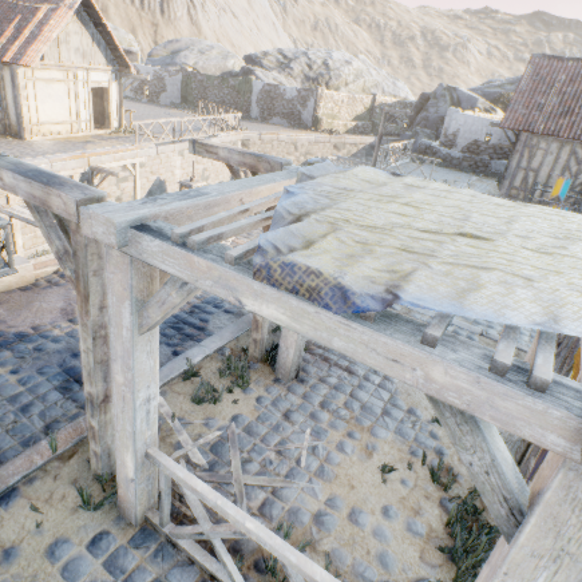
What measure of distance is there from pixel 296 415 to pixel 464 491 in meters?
2.09

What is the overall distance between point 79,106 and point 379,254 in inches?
857

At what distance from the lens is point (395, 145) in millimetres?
23808

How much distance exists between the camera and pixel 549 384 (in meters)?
1.70

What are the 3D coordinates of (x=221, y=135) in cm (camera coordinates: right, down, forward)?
(-425, -938, 2542)

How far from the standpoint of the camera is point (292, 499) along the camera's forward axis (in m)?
4.53

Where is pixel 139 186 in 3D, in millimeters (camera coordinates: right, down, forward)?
(-7157, -4930, 19701)

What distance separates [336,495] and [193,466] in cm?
158

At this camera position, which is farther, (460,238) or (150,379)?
(150,379)

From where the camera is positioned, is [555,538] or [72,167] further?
[72,167]

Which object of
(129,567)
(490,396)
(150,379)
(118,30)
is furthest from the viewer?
(118,30)

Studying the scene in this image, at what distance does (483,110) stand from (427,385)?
37.9 metres

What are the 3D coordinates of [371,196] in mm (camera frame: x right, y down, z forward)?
(668, -805, 3636)

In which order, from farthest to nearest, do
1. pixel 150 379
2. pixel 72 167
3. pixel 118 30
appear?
pixel 118 30 → pixel 72 167 → pixel 150 379

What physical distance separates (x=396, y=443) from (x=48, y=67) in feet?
66.4

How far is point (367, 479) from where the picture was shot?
16.1ft

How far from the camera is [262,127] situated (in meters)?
31.8

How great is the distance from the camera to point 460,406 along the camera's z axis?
73.4 inches

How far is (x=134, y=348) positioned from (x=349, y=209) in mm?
1872

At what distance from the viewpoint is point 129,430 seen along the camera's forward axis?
348 cm

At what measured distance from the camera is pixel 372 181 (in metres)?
4.25

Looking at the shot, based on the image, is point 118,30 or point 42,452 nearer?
point 42,452

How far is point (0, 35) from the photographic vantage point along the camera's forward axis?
16.9m
